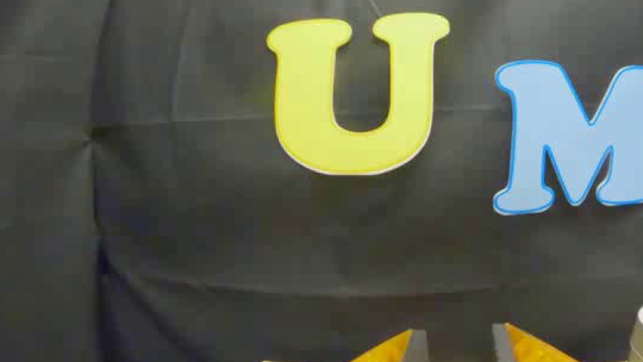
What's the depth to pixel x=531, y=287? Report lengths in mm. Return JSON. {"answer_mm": 649}
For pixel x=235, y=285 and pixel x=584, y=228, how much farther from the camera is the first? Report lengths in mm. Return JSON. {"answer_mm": 230}
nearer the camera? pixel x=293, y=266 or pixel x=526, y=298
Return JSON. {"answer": "pixel x=526, y=298"}
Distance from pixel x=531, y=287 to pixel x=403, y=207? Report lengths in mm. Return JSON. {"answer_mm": 322}
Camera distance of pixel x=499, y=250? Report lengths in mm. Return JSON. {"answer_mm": 664}
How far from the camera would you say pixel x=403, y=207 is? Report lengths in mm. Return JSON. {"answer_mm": 714}
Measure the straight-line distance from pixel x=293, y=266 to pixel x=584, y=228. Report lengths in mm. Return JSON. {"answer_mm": 604}
